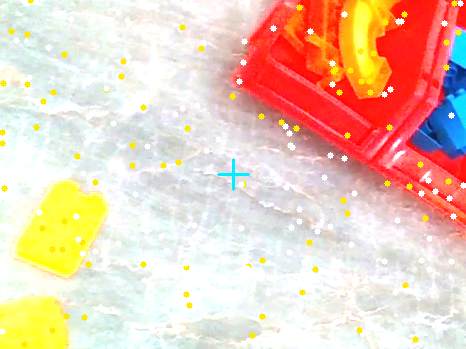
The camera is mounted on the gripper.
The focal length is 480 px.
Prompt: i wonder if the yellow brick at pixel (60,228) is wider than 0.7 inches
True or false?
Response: true

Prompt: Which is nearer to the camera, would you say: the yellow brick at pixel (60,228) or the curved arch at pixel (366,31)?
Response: the yellow brick

